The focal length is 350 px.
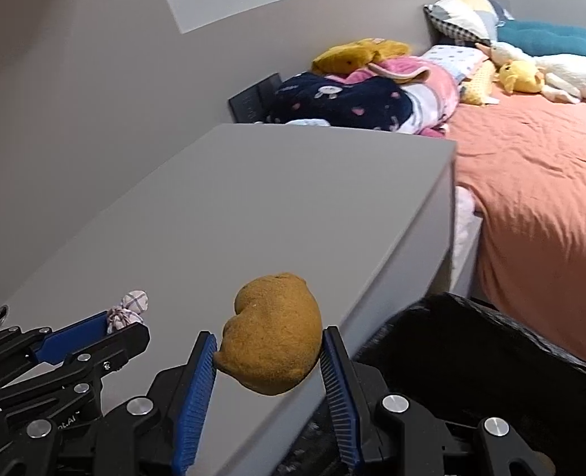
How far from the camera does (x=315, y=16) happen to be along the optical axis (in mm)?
844

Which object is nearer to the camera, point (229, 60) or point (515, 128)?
point (229, 60)

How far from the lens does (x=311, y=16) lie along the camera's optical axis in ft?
2.734

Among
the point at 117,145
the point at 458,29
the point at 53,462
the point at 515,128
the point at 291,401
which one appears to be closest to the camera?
the point at 53,462

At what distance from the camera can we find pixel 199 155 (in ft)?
1.990

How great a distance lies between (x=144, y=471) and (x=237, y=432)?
0.177 m

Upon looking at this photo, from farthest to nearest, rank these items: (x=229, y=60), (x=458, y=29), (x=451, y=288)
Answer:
(x=458, y=29) → (x=229, y=60) → (x=451, y=288)

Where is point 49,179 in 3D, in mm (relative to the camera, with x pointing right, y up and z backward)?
(-405, 103, -470)

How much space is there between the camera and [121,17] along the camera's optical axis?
0.475 metres

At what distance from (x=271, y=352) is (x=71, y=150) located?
0.566 m

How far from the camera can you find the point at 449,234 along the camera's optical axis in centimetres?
49.7

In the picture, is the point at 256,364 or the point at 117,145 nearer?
the point at 256,364

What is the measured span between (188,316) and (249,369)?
22.5cm

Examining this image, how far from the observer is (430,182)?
36.4 cm

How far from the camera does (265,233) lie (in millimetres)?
374

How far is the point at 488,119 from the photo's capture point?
0.989m

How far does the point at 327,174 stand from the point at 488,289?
670 millimetres

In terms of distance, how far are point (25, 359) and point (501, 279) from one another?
0.944 m

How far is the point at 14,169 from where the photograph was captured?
0.416 m

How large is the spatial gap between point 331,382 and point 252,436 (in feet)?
0.497

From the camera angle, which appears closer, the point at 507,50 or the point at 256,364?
the point at 256,364

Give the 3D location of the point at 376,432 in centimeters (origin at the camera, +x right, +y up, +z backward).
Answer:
(2.0, -4.4, -6.8)

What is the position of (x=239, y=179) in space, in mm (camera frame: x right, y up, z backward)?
(-76, 84, -485)
